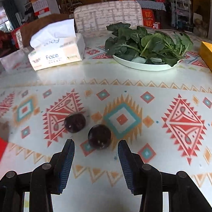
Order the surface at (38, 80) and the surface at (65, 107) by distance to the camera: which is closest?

surface at (65, 107)

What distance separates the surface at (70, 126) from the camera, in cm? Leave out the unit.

14.9

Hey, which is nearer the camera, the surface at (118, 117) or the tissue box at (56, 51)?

surface at (118, 117)

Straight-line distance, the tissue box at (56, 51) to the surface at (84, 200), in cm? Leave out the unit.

29.5

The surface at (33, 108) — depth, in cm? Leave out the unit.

20.6

